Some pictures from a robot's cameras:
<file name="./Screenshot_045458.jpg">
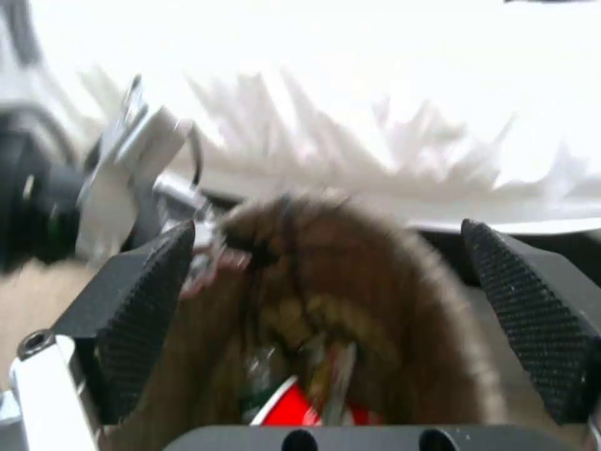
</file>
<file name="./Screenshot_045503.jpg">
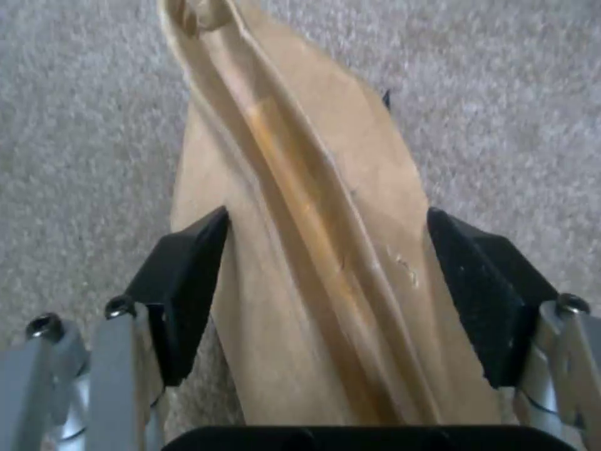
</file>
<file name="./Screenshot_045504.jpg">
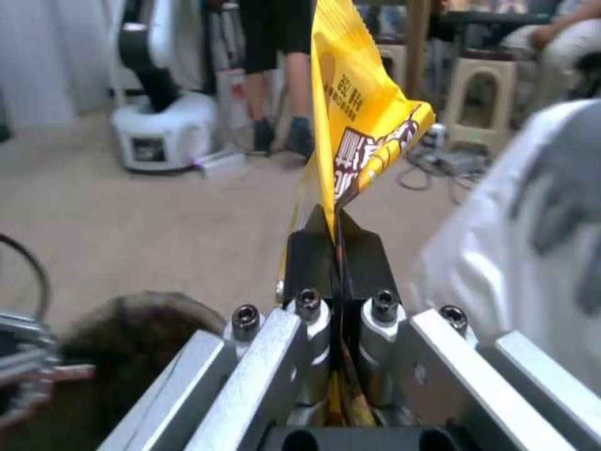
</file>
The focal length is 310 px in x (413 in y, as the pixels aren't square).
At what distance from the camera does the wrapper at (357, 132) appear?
13.7 centimetres
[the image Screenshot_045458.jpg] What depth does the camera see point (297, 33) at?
41.8 centimetres
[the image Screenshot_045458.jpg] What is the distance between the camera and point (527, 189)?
37.3 centimetres
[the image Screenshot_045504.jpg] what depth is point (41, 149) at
178.7 centimetres
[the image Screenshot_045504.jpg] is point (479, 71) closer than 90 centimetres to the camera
No
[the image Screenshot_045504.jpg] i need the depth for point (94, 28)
232.5 centimetres
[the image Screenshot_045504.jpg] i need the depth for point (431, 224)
124.1 centimetres
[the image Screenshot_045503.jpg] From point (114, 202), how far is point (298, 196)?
9.0 centimetres
